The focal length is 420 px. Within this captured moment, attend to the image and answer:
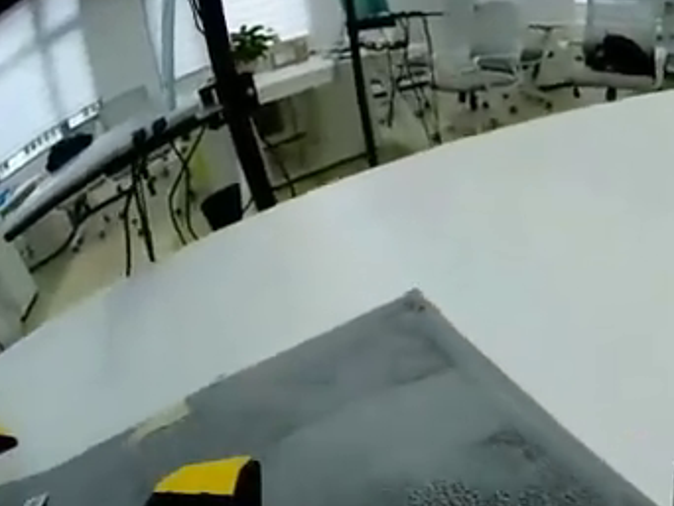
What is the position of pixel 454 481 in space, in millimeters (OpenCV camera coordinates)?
(41, 89, 141)

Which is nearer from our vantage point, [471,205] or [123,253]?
[471,205]

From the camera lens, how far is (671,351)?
5.86 inches

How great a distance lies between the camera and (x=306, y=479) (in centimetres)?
16.2

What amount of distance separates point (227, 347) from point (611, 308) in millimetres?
229

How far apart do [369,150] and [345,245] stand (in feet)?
4.855

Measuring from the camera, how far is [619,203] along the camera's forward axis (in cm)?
26.7

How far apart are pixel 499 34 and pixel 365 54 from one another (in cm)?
147.7

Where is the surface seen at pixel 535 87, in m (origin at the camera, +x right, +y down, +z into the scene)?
(1.572, -1.436, 3.035)

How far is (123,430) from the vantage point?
0.220 metres

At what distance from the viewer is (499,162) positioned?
0.385m

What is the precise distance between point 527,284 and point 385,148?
277.2 cm

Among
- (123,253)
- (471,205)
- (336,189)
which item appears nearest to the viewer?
(471,205)

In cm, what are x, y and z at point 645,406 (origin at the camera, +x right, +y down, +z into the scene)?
(12.7, 6.6, 13.3)

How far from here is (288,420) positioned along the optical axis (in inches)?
7.62

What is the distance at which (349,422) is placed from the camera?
18.2cm

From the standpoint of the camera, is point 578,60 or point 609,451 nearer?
point 609,451

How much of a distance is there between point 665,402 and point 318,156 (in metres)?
3.103

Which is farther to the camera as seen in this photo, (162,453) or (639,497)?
(162,453)

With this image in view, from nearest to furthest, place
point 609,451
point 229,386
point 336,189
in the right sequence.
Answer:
point 609,451
point 229,386
point 336,189

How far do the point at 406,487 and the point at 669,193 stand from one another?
305 mm

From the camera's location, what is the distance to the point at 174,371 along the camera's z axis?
254 mm

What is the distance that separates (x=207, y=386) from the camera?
231 mm
